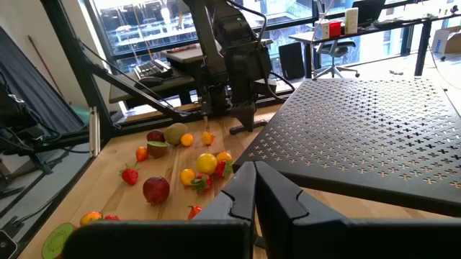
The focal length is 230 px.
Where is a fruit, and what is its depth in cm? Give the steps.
Pixel: (155, 187)
Opposite edges: (146, 180), (165, 199)
Size in pixels = √((165 − 146)² + (199 − 180)²) = 27 px
Physical size ≈ 4.7 cm
Depth = focal length × physical size ÷ size in pixels = 230 × 4.7 ÷ 27 = 40.0 cm
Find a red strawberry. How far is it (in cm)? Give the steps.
Pixel: (202, 183)
Opposite edges: (196, 189), (209, 176)
Size in pixels = √((209 − 196)² + (189 − 176)²) = 18 px
Physical size ≈ 3.2 cm
Depth = focal length × physical size ÷ size in pixels = 230 × 3.2 ÷ 18 = 40.9 cm
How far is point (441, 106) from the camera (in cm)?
29.0
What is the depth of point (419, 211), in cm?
31.6
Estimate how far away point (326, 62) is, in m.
3.611
